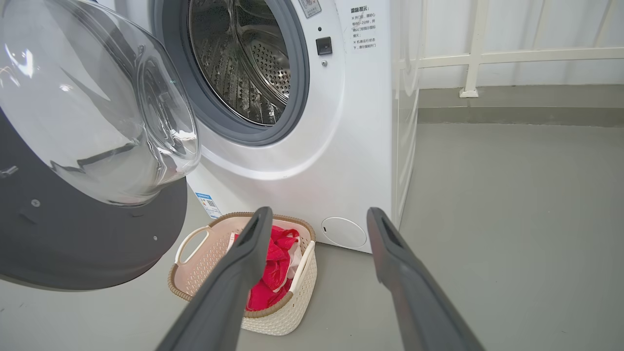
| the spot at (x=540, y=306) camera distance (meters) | 0.42 |
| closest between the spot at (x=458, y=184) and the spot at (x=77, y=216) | spot at (x=77, y=216) |
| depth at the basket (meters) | 0.41 |
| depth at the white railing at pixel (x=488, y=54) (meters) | 0.92 |
